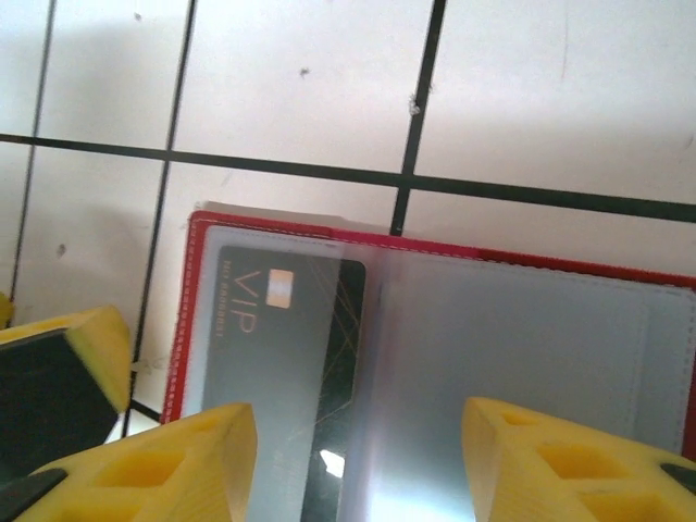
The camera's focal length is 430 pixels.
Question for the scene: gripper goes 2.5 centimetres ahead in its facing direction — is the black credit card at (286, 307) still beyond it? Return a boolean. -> True
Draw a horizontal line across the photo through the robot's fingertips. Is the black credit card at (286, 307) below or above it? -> Above.
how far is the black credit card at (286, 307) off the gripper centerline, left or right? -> Left by 0.021 metres.
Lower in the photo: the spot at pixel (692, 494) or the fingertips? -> The spot at pixel (692, 494).
